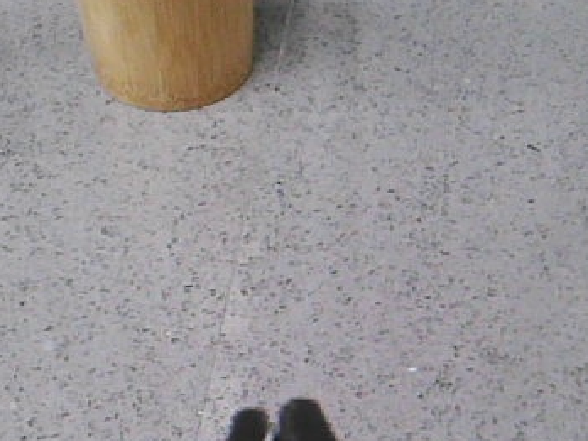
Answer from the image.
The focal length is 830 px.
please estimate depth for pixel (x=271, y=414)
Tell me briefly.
About 28.8 centimetres from the camera.
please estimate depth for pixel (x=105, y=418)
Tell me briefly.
About 28.5 centimetres from the camera.
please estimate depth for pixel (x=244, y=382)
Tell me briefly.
About 29.6 centimetres from the camera.
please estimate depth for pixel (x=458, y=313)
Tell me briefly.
About 31.9 centimetres from the camera.
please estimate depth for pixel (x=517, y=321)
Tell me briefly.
About 31.7 centimetres from the camera.
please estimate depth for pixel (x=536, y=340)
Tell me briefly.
About 31.2 centimetres from the camera.
